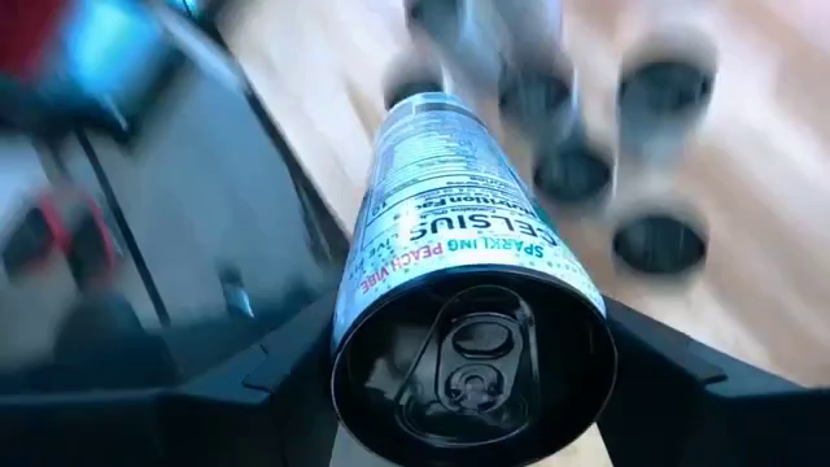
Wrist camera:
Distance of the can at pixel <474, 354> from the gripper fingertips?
2.8 centimeters.
